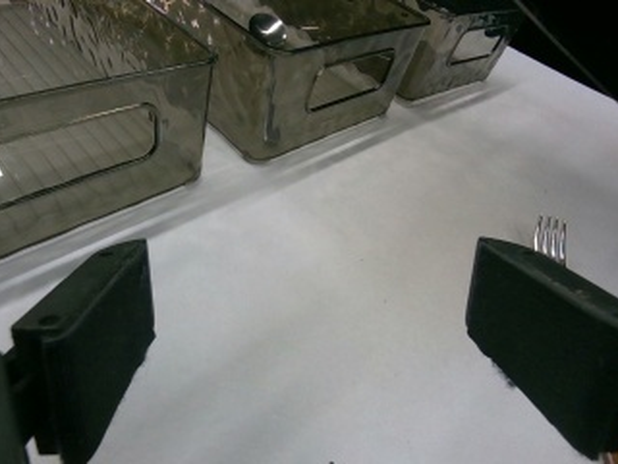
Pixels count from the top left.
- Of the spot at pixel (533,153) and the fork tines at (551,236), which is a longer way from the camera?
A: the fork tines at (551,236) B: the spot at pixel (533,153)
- B
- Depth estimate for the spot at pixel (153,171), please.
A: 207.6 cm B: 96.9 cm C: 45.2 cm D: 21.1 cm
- D
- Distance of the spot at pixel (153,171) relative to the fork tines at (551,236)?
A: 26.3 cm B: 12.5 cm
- A
